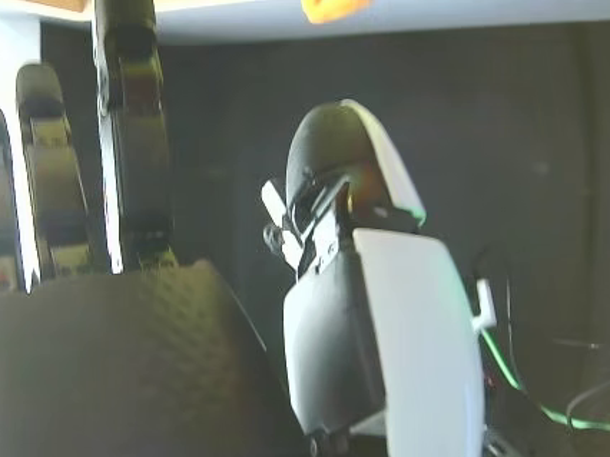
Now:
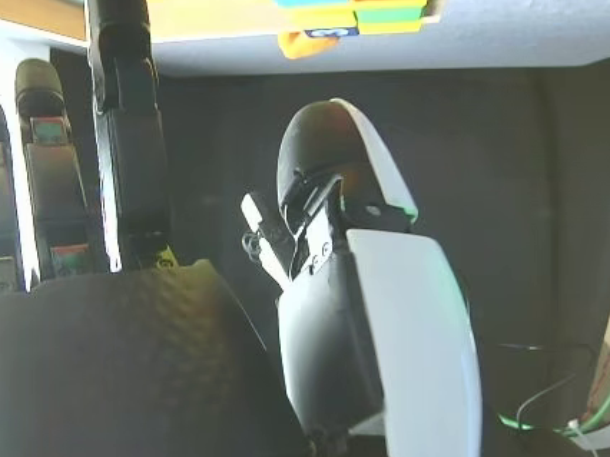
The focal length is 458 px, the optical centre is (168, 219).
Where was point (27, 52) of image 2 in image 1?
[16, 29]
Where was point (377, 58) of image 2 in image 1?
[407, 17]
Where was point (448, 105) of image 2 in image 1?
[481, 66]
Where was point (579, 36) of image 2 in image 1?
out of view
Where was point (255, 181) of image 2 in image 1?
[270, 156]
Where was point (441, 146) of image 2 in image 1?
[472, 112]
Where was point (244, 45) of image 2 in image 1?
[258, 8]
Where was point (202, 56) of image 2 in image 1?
[211, 23]
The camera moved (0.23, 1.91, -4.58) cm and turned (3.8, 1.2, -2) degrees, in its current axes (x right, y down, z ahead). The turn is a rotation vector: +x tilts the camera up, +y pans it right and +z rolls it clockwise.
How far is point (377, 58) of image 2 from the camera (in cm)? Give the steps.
Match in image 1: (407, 17)
Lens distortion: too large to triangulate
Estimated depth ≈ 56.8 cm
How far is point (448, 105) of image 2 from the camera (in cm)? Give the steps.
Match in image 1: (481, 66)
Lens distortion: too large to triangulate
Estimated depth ≈ 75.9 cm
